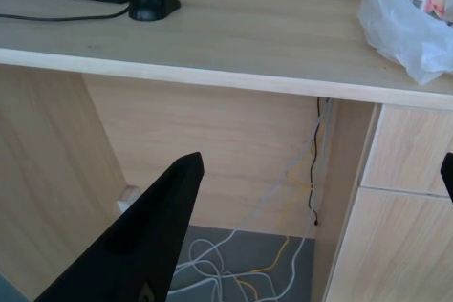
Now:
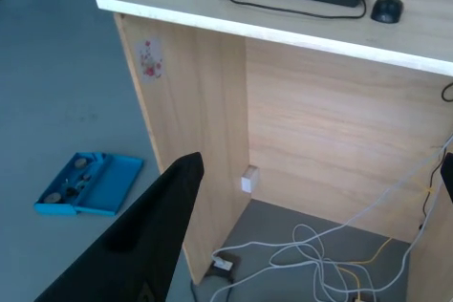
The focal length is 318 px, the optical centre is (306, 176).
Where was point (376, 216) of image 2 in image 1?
[273, 218]
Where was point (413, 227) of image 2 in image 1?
[309, 224]
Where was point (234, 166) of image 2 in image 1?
[100, 192]
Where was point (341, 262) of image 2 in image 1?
[242, 273]
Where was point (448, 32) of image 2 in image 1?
[216, 27]
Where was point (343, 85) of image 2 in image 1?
[195, 88]
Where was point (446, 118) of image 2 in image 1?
[308, 110]
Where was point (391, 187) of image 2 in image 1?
[278, 188]
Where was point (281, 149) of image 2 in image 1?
[154, 164]
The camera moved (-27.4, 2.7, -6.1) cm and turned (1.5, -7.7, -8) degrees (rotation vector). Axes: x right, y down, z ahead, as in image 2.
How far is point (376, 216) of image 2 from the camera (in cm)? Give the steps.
In image 1: (273, 218)
Lens distortion: small
Corrected for the turn = (273, 218) rotated by (-1.5, 7.7, 8) degrees = (310, 224)
Parallax in x = 310 - 376 = -66 px
Pixels from centre = 310 - 306 = 4 px
Depth = (focal length * move right - pixels from centre * move ahead) / parallax = (318 * (-27.4) - 4 * (-6.1)) / (-66) = (-8713.2 - (-24.4)) / (-66) = -8688.8 / (-66) = 131.6 cm
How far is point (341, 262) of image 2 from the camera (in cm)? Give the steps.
In image 1: (242, 273)
Lens distortion: small
Corrected for the turn = (242, 273) rotated by (-1.5, 7.7, 8) degrees = (272, 273)
Parallax in x = 272 - 341 = -69 px
Pixels from centre = 272 - 306 = -34 px
Depth = (focal length * move right - pixels from centre * move ahead) / parallax = (318 * (-27.4) - (-34) * (-6.1)) / (-69) = (-8713.2 - 207.4) / (-69) = -8920.6 / (-69) = 129.3 cm
